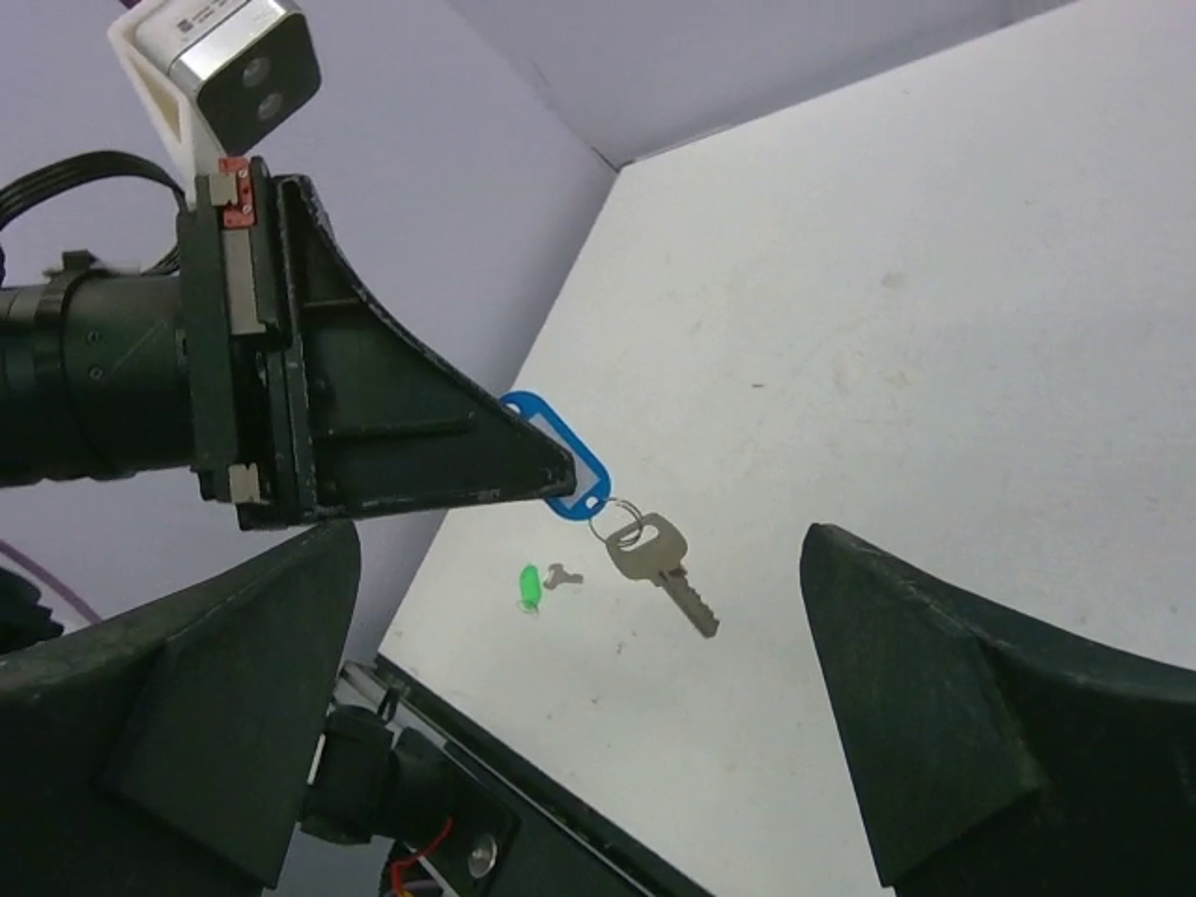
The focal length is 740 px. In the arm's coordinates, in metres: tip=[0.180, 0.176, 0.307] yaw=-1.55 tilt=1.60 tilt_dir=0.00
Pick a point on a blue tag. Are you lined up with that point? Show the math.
Blue tag: at (591, 494)
Where the gripper would land if lowered vertically: (1078, 839)
Offset right in the picture ~ -0.042 m
Offset up in the picture ~ 0.062 m
Picture right, in the arm's axes = (cos(yaw), sin(yaw)) = (cos(-1.55), sin(-1.55)) = (0.021, -1.000)
Picture up, in the arm's axes = (-sin(yaw), cos(yaw)) = (1.000, 0.021)
Move = offset right * picture right + offset up * picture up = -0.042 * (0.021, -1.000) + 0.062 * (1.000, 0.021) = (0.061, 0.043) m
New position = tip + move = (0.180, 0.176) + (0.061, 0.043) = (0.241, 0.219) m
Distance to move = sqrt(0.061**2 + 0.043**2) = 0.075 m
Lined up (within 0.02 m)? 0.075 >= 0.02, so no
